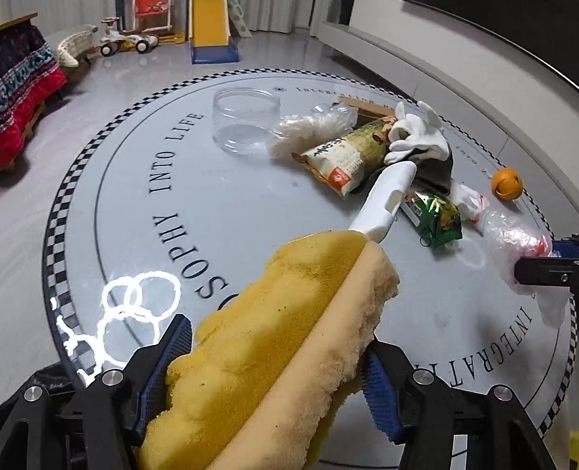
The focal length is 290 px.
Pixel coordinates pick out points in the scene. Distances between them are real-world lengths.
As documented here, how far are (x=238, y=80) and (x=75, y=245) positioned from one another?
44.8 cm

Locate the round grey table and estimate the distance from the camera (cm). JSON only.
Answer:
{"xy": [125, 217], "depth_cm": 24.7}

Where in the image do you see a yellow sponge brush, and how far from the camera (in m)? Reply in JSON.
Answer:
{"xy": [268, 367], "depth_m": 0.069}

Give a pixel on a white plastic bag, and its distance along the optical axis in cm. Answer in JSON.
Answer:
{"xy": [310, 124], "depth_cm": 31.4}

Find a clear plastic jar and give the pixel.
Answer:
(245, 119)

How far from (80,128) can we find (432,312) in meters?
1.55

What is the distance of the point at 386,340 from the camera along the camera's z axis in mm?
211

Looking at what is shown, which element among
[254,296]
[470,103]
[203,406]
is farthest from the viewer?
[470,103]

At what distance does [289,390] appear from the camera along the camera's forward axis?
0.218 ft

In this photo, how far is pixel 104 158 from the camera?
0.30 m

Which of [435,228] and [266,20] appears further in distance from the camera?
[266,20]

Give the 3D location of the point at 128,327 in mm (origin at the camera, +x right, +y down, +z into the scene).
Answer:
(-117, 66, 181)

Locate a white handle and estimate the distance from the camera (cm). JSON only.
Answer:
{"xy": [385, 204], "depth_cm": 12.1}

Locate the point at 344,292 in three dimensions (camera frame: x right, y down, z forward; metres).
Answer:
(0.017, 0.017, 0.085)

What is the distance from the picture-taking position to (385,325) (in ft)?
0.72

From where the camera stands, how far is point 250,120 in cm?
31.8

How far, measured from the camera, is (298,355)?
73 mm

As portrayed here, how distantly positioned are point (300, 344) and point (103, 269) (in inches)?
8.10

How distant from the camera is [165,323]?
0.624ft

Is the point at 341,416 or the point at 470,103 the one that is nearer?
the point at 341,416

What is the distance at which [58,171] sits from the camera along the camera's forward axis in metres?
0.88

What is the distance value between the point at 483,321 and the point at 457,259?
7.6 cm

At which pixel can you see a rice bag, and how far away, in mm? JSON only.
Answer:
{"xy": [345, 160], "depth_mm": 298}
